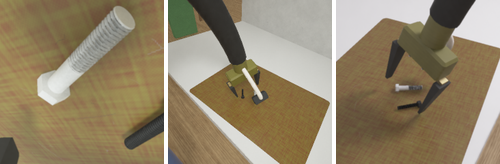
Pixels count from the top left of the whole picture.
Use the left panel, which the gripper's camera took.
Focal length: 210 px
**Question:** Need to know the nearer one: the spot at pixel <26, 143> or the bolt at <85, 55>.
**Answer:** bolt at <85, 55>

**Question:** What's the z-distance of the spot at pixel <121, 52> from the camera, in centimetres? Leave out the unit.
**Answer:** 9.1

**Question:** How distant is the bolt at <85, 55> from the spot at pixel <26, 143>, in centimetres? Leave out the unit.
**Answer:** 13.7

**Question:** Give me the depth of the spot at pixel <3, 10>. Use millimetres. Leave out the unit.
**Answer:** 95

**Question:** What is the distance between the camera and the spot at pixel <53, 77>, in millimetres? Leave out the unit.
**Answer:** 99

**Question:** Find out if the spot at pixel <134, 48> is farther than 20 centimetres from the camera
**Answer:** No.

